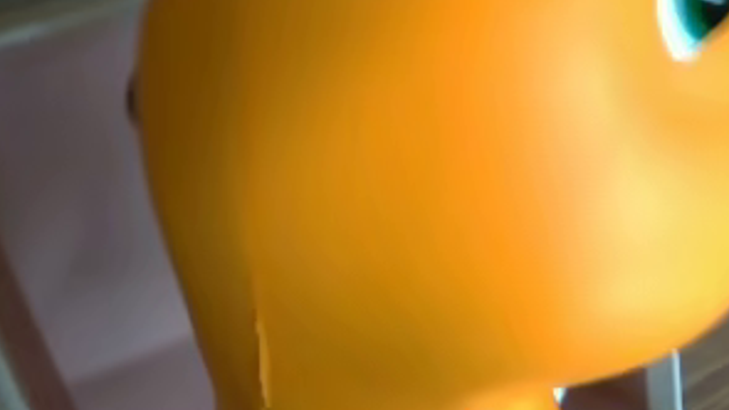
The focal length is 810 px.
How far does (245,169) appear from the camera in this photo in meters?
0.073

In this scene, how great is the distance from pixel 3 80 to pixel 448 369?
0.700 feet

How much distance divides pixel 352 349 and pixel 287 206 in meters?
0.015

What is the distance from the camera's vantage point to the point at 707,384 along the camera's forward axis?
0.417m

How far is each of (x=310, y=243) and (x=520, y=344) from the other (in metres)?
0.022

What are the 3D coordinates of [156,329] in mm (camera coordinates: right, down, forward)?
(-75, 45, 287)

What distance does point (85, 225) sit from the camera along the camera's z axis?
0.267 metres

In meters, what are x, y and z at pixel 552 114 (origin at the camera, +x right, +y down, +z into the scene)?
(0.016, -0.008, 0.070)

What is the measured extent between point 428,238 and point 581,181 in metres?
0.014

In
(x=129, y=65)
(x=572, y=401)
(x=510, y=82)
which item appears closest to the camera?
(x=510, y=82)

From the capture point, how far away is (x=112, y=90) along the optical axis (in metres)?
0.259

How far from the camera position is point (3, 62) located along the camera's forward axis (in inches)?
9.62

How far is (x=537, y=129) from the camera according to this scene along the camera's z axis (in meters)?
0.070

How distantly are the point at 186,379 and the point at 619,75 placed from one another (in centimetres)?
25.3

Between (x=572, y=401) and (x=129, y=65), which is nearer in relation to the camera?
(x=129, y=65)

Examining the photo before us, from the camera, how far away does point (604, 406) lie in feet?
0.981

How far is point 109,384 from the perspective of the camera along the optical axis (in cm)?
28.5

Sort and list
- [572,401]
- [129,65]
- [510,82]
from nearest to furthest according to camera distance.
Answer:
[510,82]
[129,65]
[572,401]

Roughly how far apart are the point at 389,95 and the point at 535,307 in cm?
2.4

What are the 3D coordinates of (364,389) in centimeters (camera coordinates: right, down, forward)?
(0.0, 1.8, 7.9)

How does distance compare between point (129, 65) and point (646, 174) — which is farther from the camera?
point (129, 65)

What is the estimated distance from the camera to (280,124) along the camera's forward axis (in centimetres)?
7.1
